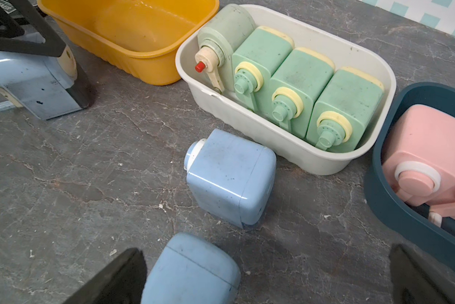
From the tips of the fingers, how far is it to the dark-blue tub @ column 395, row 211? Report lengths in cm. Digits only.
16.8
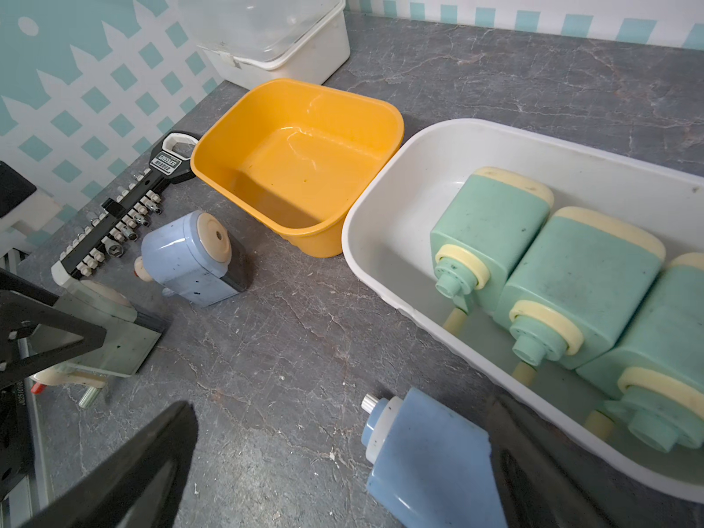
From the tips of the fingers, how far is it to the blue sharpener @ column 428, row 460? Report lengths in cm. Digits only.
7.4
